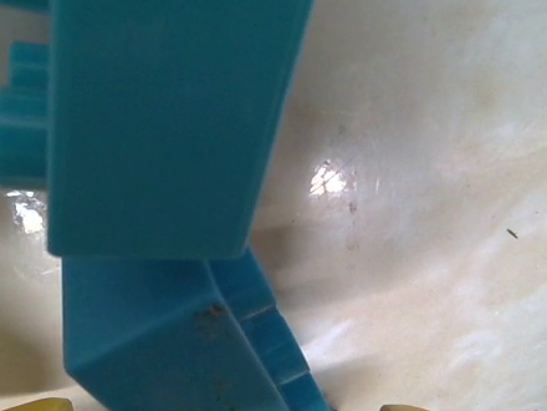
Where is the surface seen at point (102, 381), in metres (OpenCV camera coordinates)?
(-0.019, 0.020, 0.052)

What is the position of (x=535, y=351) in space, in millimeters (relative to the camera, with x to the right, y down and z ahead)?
(77, 43, 149)

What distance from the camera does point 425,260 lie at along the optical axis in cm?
10.9

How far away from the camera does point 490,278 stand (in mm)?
121

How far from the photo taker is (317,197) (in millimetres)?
90

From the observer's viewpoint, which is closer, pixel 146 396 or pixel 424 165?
pixel 146 396

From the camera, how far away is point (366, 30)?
0.076 metres

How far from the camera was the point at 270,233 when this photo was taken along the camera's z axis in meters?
0.090

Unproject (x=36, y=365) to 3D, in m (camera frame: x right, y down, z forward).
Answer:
(-0.045, 0.031, 0.088)

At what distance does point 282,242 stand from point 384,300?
0.111 feet

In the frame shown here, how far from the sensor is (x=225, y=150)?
0.138 feet

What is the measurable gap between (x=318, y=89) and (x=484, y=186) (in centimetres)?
4.5

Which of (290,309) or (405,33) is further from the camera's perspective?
(290,309)

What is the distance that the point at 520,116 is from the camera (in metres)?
0.096

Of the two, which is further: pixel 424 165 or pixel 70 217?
pixel 424 165

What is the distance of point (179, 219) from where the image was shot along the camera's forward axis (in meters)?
0.044

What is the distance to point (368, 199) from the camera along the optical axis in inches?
3.71

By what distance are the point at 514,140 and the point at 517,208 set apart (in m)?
0.018

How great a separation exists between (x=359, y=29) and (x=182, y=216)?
46 mm

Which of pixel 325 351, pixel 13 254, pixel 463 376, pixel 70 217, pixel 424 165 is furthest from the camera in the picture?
pixel 463 376

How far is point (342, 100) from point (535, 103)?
0.040 meters

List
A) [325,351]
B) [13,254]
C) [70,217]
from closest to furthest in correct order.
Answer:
[70,217]
[13,254]
[325,351]
